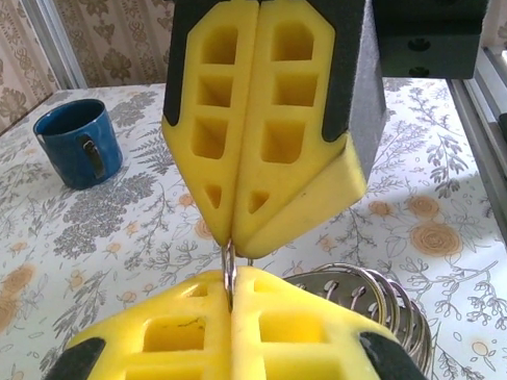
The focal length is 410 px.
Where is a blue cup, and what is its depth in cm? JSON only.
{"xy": [78, 141], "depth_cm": 46.4}
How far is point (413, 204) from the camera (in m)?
0.38
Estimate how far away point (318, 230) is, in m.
0.38
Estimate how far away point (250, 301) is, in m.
0.07
